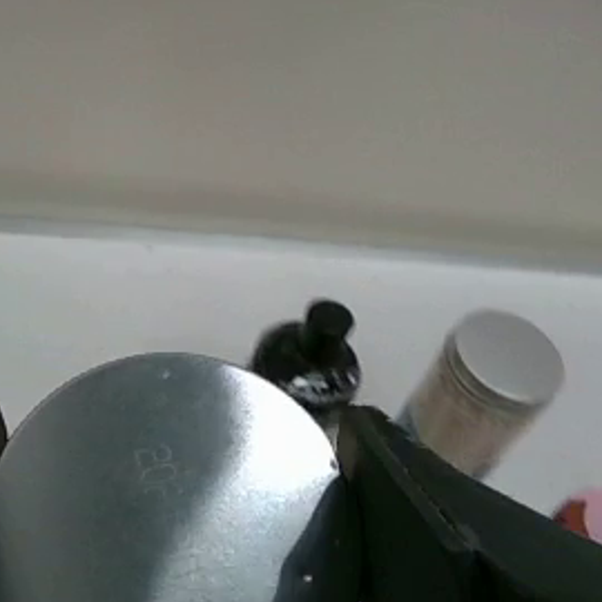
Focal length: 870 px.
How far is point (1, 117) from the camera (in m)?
0.587
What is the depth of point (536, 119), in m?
0.622
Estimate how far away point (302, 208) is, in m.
0.679
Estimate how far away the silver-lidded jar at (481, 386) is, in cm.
42.0
